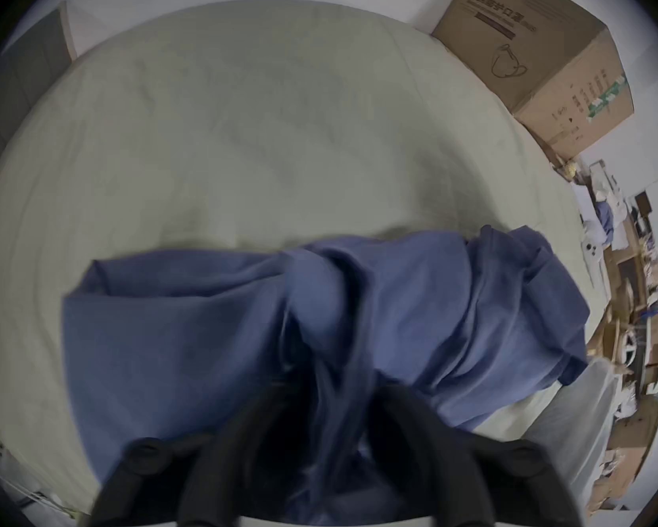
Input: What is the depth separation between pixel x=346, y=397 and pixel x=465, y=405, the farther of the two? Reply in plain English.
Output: The extra depth of pixel x=465, y=405 over pixel x=346, y=397 is 0.026 metres.
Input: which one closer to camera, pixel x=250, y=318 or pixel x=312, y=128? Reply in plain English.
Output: Of the two, pixel x=250, y=318 and pixel x=312, y=128, the one nearest the camera is pixel x=250, y=318.
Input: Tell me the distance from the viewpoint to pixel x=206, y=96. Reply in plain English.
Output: The estimated depth of pixel x=206, y=96 from the camera is 0.159 metres.
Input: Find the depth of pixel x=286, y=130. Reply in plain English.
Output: From the viewpoint of this photo, pixel x=286, y=130 is 0.162 metres away.
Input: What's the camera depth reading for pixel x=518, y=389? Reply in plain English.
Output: The camera is separated from pixel x=518, y=389 by 0.109 metres.
